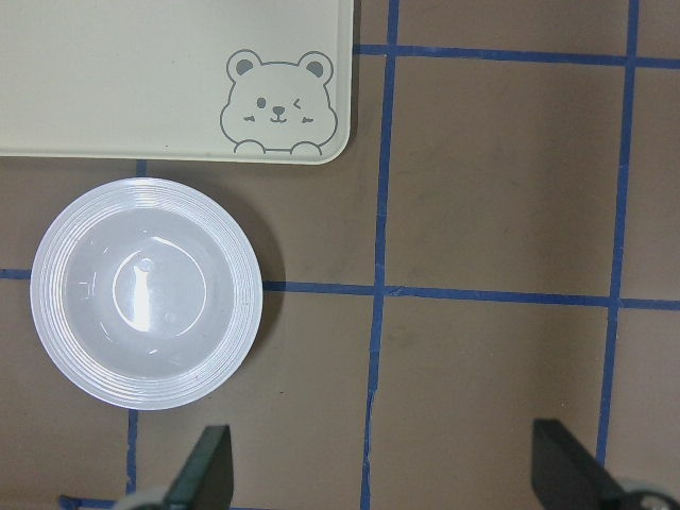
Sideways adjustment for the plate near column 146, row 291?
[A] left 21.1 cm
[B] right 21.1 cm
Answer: A
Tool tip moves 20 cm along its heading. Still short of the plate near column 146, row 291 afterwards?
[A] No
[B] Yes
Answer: B
